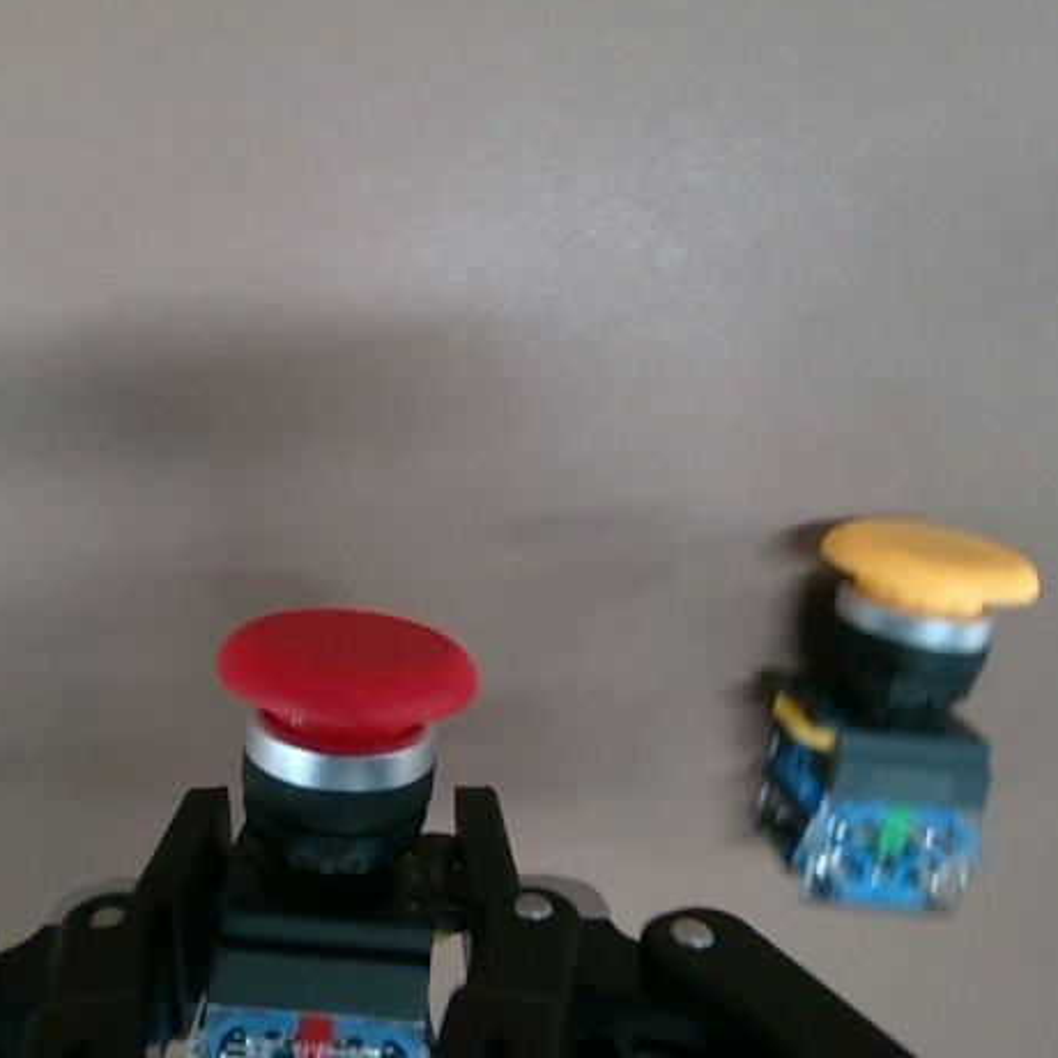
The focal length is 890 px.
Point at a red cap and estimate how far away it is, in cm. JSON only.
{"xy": [346, 668], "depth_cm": 13.1}
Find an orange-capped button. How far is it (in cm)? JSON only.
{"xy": [898, 716], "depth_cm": 17.9}
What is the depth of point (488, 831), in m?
0.140
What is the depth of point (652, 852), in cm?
21.2
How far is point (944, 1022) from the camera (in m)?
0.223
